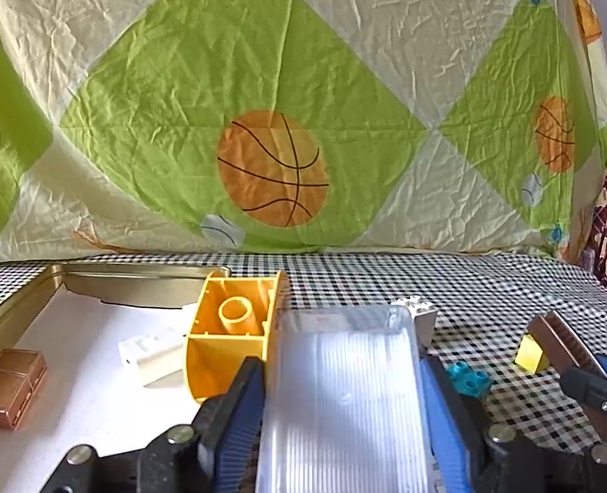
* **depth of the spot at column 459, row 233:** 57 cm
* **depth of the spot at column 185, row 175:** 45 cm
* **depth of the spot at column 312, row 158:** 48 cm
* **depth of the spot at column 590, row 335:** 32 cm
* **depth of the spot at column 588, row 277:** 52 cm
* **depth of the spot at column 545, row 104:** 54 cm
